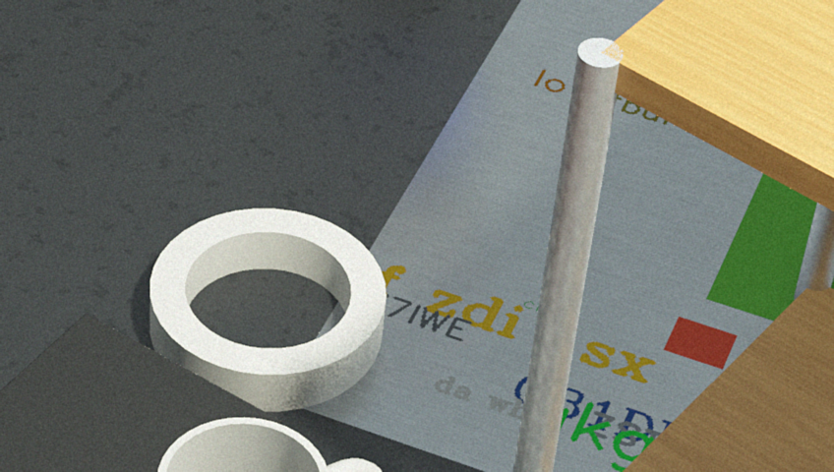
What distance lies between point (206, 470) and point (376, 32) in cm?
40.7

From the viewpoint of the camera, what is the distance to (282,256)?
1.24 meters

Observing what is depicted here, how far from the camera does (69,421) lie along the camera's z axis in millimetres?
1088

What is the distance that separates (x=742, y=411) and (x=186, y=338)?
0.25 metres

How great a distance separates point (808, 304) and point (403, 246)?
19.4 cm

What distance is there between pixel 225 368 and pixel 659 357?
206 millimetres

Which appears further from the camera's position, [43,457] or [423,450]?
[423,450]

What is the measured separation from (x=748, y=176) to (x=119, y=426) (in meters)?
0.38

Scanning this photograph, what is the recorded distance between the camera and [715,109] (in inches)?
34.93

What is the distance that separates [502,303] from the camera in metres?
1.24

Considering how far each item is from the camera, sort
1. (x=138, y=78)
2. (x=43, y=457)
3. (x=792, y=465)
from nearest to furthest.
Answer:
(x=43, y=457) → (x=792, y=465) → (x=138, y=78)

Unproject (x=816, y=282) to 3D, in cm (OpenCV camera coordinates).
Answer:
(18.8, 2.2, 123.7)

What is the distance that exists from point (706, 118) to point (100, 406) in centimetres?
32.8

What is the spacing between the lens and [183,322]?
117.8 cm

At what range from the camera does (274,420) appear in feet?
3.60

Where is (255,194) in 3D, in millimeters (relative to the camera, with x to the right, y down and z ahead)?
(-79, -20, 1279)

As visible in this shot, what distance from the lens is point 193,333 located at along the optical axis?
1174 mm

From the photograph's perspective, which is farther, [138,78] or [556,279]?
[138,78]

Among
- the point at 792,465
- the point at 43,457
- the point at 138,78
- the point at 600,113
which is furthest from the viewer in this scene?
the point at 138,78

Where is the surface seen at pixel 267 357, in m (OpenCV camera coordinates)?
(-0.067, 0.054, 1.167)

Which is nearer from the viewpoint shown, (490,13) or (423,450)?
(423,450)

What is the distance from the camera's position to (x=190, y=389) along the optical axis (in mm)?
1106

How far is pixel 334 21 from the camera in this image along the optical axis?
4.532ft
